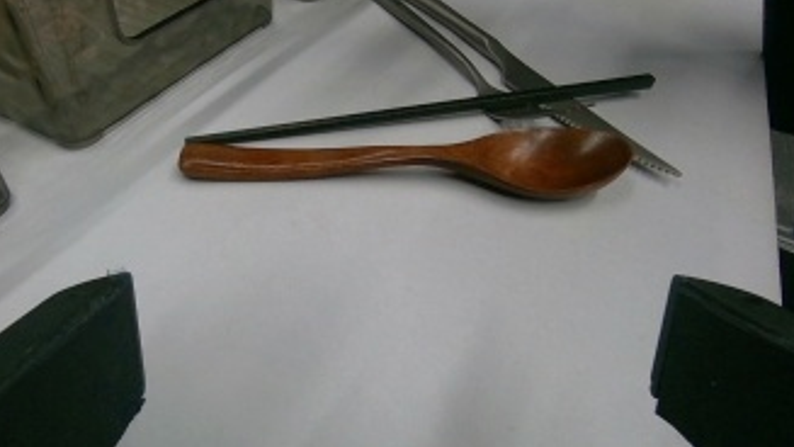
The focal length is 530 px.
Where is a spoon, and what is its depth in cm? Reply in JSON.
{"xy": [545, 163], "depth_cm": 21.4}
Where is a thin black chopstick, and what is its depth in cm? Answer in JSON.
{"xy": [530, 98], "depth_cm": 26.0}
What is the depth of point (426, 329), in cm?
17.5
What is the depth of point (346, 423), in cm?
15.2
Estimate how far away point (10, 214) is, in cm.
19.2
